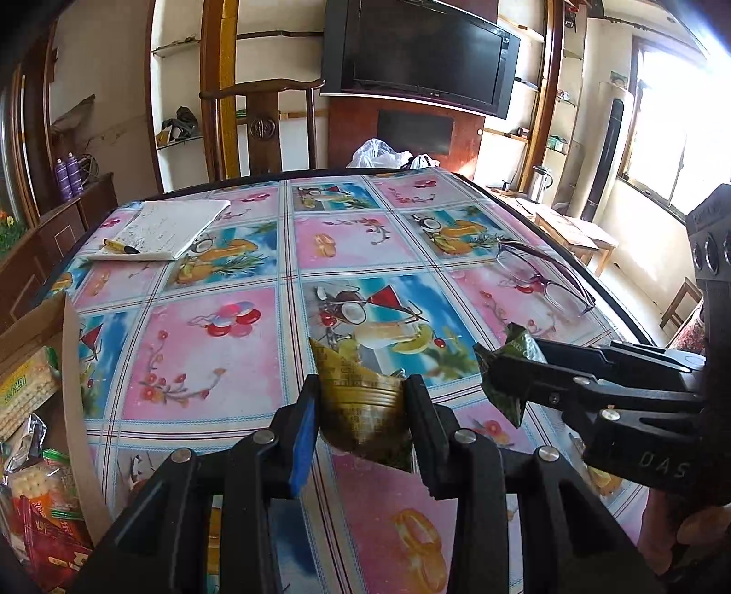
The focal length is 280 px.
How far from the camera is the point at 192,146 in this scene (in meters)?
1.070

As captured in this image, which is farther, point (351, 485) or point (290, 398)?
point (290, 398)

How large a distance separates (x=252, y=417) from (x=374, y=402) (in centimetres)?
9.6

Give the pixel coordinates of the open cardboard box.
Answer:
(31, 330)

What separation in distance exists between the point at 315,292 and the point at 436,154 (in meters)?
1.746

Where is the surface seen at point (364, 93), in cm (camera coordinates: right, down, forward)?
(-0.5, -103.9, 117.1)

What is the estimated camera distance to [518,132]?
5.555 ft

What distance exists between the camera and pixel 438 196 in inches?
17.62

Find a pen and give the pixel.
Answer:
(120, 247)

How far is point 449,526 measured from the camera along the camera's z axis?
0.110 m

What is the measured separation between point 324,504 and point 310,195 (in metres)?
0.429

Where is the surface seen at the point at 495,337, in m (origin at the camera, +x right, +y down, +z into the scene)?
(0.110, 0.034, 0.221)

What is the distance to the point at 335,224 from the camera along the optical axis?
0.357m

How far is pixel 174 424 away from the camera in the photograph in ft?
0.458

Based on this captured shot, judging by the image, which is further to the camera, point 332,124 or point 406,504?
point 332,124

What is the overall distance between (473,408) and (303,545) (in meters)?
0.136

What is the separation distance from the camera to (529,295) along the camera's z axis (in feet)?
0.877

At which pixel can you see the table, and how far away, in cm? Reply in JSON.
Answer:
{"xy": [219, 358], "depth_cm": 18.5}

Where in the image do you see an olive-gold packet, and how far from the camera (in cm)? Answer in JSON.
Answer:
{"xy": [362, 399], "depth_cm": 10.1}

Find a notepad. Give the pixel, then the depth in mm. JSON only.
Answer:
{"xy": [169, 229], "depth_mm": 333}

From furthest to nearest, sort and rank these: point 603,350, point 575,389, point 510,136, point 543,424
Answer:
point 510,136 → point 543,424 → point 603,350 → point 575,389

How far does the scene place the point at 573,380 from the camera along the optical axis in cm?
8.7
